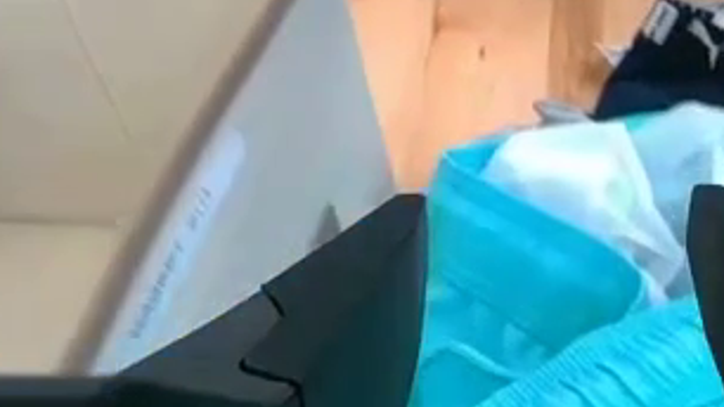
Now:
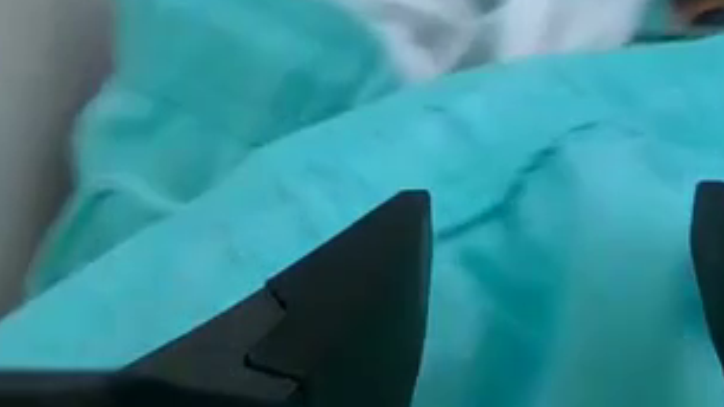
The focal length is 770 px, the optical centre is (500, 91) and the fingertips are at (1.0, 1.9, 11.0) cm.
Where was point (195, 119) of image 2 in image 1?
[488, 307]
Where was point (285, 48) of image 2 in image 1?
[563, 266]
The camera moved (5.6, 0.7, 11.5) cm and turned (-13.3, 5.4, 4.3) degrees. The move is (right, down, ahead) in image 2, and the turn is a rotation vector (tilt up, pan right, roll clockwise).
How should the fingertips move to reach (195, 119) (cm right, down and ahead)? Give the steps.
Match in image 1: (488, 307)
Lens distortion: small
Without the rotation = (488, 307) rotated by (13.3, -5.4, -4.3) degrees = (426, 126)
Shift in x = 426 − 195 = 231 px
Pixels from centre = 426 − 500 = -74 px
Depth = (focal length × move right − pixels from centre × move ahead) ÷ shift = (770 × 5.6 − (-74) × 11.5) ÷ 231 = (4312 − (-851)) ÷ 231 = 5163 ÷ 231 = 22.4 cm
Right of the camera = (x − centre x) × depth ÷ focal length = (195 − 500) × 22.4 ÷ 770 = -8.9 cm
Down from the camera = (y − centre y) × depth ÷ focal length = (119 − 91) × 22.4 ÷ 770 = 0.8 cm
Offset = (right, down, depth) − fingertips = (-8.9, 0.8, 22.4) − (1.0, 1.9, 11.0) = (-9.9, -1.1, 11.4) cm
Would the fingertips close on that exact spot? no
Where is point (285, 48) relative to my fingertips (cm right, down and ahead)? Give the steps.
Match in image 1: (563, 266)
Lens distortion: small
Without the rotation = (563, 266) rotated by (13.3, -5.4, -4.3) degrees = (495, 82)
Shift in x = 495 − 285 = 210 px
Pixels from centre = 495 − 500 = -5 px
Depth = (focal length × move right − pixels from centre × move ahead) ÷ shift = (770 × 5.6 − (-5) × 11.5) ÷ 210 = (4312 − (-57.5)) ÷ 210 = 4369.5 ÷ 210 = 20.8 cm
Right of the camera = (x − centre x) × depth ÷ focal length = (285 − 500) × 20.8 ÷ 770 = -5.8 cm
Down from the camera = (y − centre y) × depth ÷ focal length = (48 − 91) × 20.8 ÷ 770 = -1.2 cm
Offset = (right, down, depth) − fingertips = (-5.8, -1.2, 20.8) − (1.0, 1.9, 11.0) = (-6.8, -3.1, 9.8) cm
Would the fingertips close on that exact spot? no
